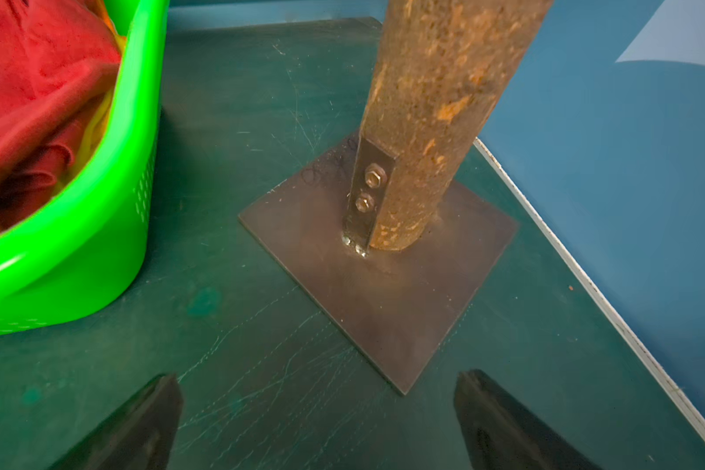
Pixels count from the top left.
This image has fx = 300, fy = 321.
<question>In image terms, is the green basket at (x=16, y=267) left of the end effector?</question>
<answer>yes</answer>
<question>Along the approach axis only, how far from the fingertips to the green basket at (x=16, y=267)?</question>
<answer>Something like 1.3 centimeters.</answer>
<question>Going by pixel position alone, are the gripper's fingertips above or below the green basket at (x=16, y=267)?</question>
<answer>In the image, the gripper's fingertips are below the green basket at (x=16, y=267).</answer>
